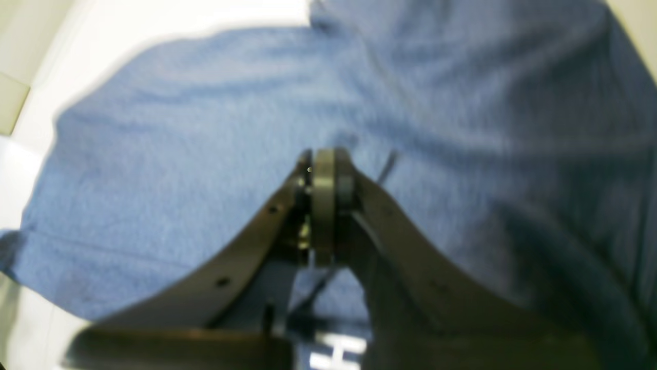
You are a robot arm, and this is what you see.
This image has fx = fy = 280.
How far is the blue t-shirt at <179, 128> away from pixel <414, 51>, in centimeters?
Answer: The distance is about 25.4 cm.
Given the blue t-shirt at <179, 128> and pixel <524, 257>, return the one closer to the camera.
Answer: Pixel <524, 257> sits closer.
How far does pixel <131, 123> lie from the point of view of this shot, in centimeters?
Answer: I'd say 34.7 cm.
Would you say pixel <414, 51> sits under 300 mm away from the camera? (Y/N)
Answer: Y
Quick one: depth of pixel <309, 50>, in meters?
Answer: Approximately 0.277 m.
